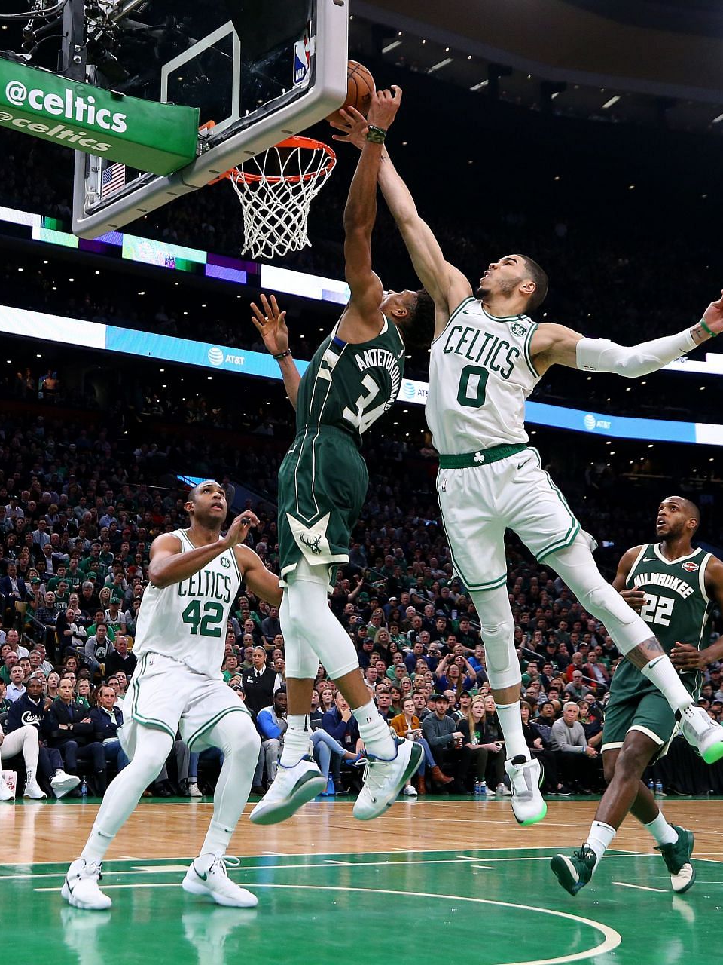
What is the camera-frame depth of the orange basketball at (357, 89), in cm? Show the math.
Edges: (363, 64), (357, 111)
Physical size parallel to the image plane ~ 24.0 cm
Size in pixels = sqrt((363 - 357)**2 + (111 - 64)**2) = 47 px
Focal length ~ 1210 px
Distance = focal length * physical size / size in pixels = 1210 * 24.0 / 47 = 617.9 cm
